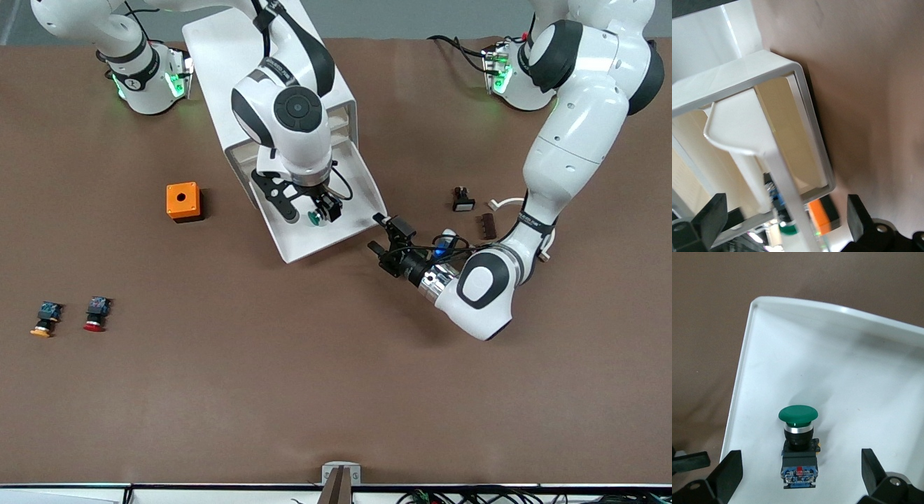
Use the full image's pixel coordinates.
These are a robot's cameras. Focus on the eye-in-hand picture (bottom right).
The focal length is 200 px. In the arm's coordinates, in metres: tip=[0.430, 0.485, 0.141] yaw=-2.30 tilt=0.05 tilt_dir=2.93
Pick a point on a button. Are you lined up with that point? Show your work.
Button: at (800, 454)
Spot straight below the gripper: (802, 435)
Offset right in the image ≈ -0.003 m
Offset up in the image ≈ -0.022 m
Image right, in the arm's axes = (cos(yaw), sin(yaw)) = (cos(-2.30), sin(-2.30)) = (-0.666, -0.746)
Image up, in the arm's axes = (-sin(yaw), cos(yaw)) = (0.746, -0.666)
Move = offset right × image right + offset up × image up = -0.003 × (-0.666, -0.746) + (-0.022) × (0.746, -0.666) = (-0.014, 0.017) m
Goal = tip + move = (0.430, 0.485) + (-0.014, 0.017) = (0.416, 0.502) m
Length of the move = √((-0.014)² + 0.017²) = 0.022 m
Lined up (within 0.02 m)? 0.022 ≥ 0.02, so no
